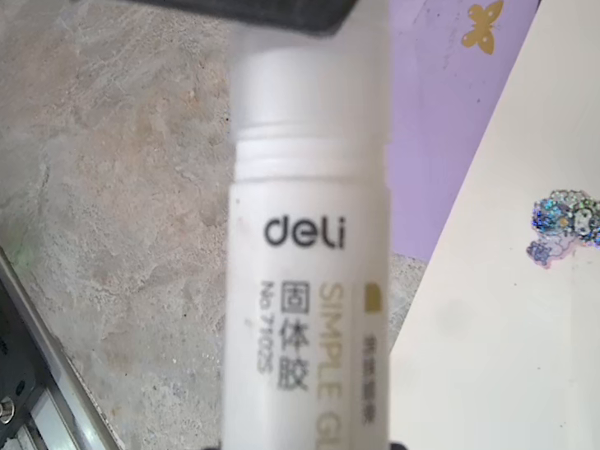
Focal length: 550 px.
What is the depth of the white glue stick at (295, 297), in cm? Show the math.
True size ≈ 2.2 cm
Opposite edges: (227, 297), (385, 298)
Apparent size = √((385 - 227)² + (298 - 297)²) = 158 px
Distance = focal length · true size / apparent size = 550 · 2.2 / 158 = 7.7 cm
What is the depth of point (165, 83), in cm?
38.0
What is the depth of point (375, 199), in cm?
7.9
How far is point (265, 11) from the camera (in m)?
0.073
